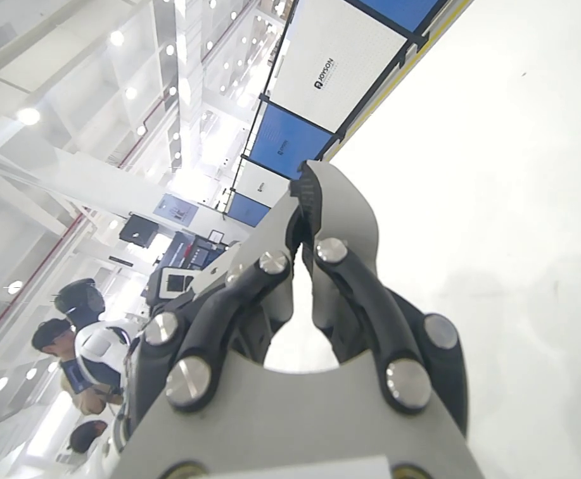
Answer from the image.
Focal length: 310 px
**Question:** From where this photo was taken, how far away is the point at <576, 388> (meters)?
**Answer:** About 0.13 metres.

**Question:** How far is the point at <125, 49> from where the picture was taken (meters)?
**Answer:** About 5.77 metres.

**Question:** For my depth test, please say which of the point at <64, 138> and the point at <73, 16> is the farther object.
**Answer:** The point at <64, 138>.

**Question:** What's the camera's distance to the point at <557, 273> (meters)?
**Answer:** About 0.15 metres.

